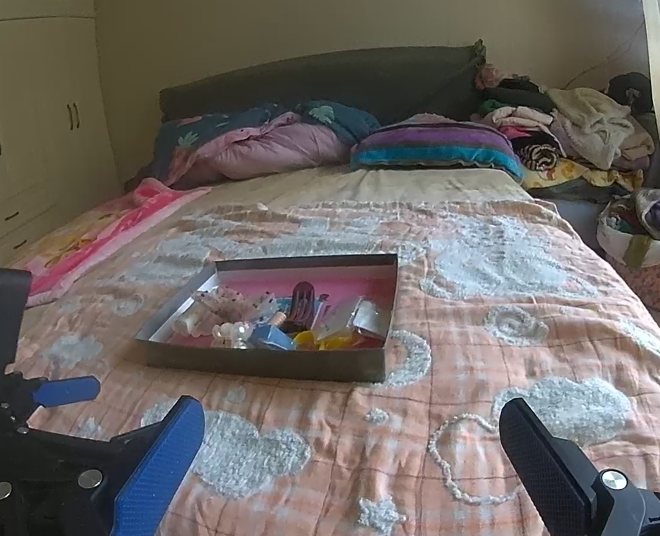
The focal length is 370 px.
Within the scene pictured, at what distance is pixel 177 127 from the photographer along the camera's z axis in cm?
151.8

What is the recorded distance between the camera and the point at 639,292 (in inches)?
42.09

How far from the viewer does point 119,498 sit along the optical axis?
0.061m

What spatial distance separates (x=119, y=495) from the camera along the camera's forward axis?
62mm

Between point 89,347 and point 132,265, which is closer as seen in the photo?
point 89,347

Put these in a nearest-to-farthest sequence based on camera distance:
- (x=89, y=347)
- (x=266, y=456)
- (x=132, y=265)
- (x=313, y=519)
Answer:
1. (x=313, y=519)
2. (x=266, y=456)
3. (x=89, y=347)
4. (x=132, y=265)

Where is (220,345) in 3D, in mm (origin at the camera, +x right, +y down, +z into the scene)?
(-119, 82, 378)

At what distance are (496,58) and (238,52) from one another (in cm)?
171.8

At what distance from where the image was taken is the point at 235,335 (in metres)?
0.382

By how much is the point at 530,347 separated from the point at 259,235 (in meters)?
0.586

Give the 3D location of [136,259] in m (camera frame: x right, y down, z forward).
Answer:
(-0.454, -0.027, 0.777)

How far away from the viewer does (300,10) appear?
2021mm

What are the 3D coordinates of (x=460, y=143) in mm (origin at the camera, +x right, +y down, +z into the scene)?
(465, -461, 1219)

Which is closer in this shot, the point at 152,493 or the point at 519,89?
the point at 152,493

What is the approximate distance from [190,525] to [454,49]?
2419mm

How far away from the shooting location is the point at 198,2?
6.766 feet

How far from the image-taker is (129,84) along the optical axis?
2386 millimetres

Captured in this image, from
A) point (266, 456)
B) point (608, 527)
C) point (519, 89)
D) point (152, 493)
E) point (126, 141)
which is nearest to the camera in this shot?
point (608, 527)

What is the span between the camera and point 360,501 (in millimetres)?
225

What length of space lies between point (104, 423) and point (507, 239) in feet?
2.248

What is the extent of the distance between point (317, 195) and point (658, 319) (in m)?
1.362

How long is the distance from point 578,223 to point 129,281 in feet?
5.780

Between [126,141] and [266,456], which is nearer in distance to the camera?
[266,456]
